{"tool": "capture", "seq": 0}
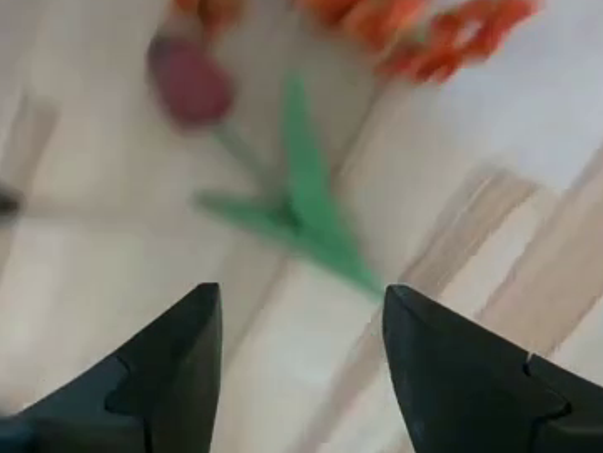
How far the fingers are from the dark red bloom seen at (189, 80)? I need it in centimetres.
16.0 centimetres.
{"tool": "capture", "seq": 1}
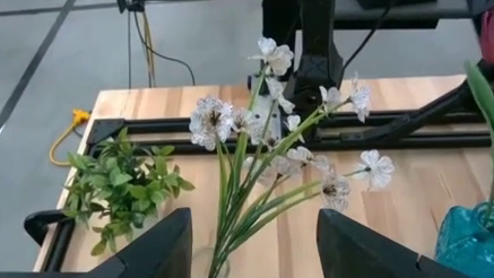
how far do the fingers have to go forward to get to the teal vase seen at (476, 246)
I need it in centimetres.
26.8 centimetres.
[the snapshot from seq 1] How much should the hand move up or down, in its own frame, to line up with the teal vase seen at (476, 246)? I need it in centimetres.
18.4 centimetres down.
